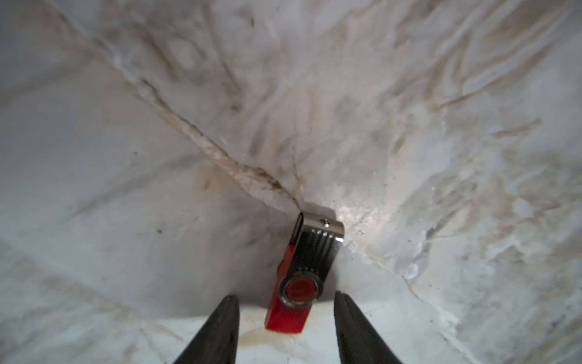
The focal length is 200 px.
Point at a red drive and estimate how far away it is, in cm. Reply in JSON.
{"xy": [316, 240], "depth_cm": 7.9}
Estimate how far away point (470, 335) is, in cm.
11.8
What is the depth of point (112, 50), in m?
0.060
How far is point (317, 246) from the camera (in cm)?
8.0
